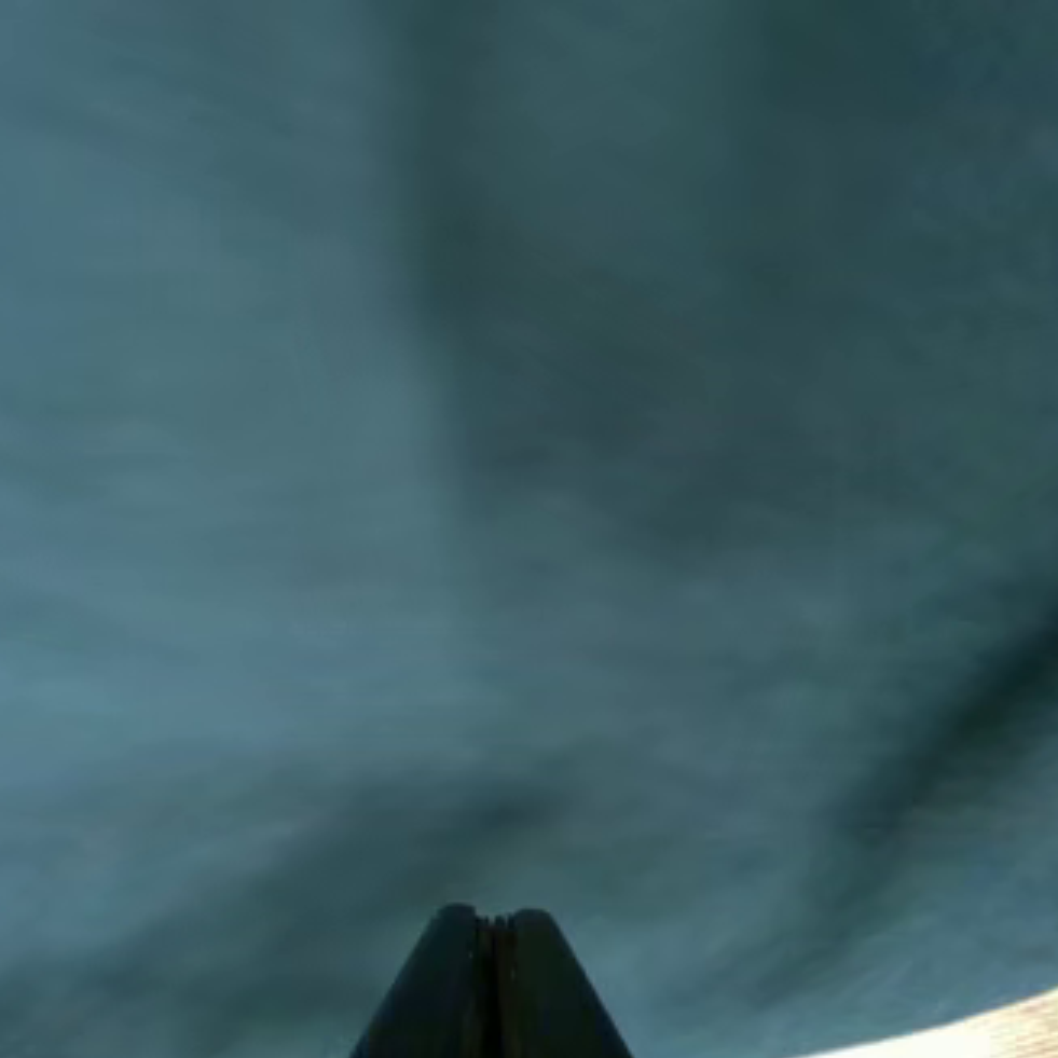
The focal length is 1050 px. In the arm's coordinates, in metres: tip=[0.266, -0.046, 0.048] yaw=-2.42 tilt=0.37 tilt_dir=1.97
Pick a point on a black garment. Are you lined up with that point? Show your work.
Black garment: pixel (687, 470)
Going straight down, the gripper lands at: (544, 555)
Error right in the picture: about 0.016 m
Error up in the picture: about 0.015 m
Picture right, in the arm's axes = (cos(yaw), sin(yaw)) = (cos(-2.42), sin(-2.42)) = (-0.751, -0.661)
Picture up, in the arm's axes = (-sin(yaw), cos(yaw)) = (0.661, -0.751)
Move = error right * picture right + error up * picture up = 0.016 * (-0.751, -0.661) + 0.015 * (0.661, -0.751) = (-0.002, -0.022) m
Target = tip + move = (0.266, -0.046) + (-0.002, -0.022) = (0.264, -0.068) m
Distance to move = sqrt((-0.002)^2 + (-0.022)^2) = 0.022 m
Lined up (within 0.02 m)? 0.022 >= 0.02, so no
